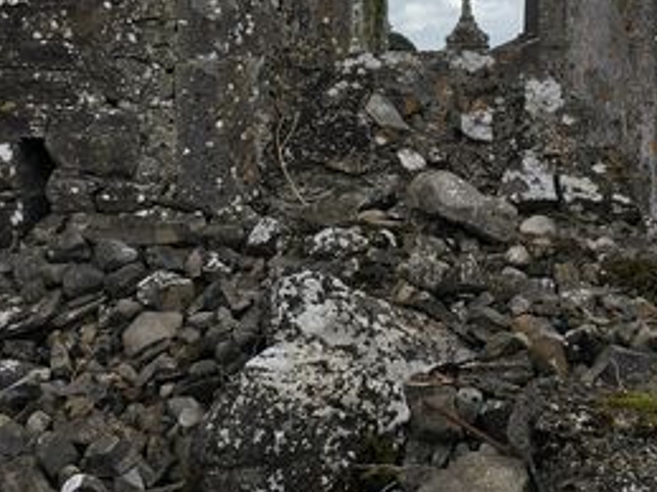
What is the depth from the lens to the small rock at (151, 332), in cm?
499.2
